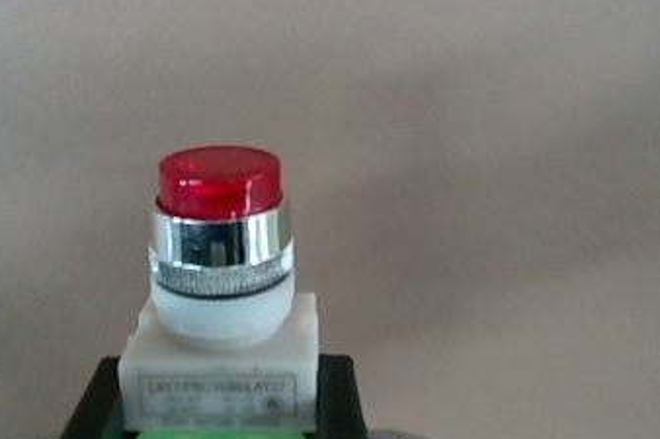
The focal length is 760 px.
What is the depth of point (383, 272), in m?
0.22
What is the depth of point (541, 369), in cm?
22.3
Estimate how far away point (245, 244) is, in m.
0.14
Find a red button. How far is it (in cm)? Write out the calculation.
Location: (217, 182)
Edge pixels: (159, 183), (280, 183)
Apparent size = 280 - 159 = 121 px
Real size ≈ 2.3 cm
Distance from the camera = focal length · real size / apparent size = 760 · 2.3 / 121 = 14.4 cm
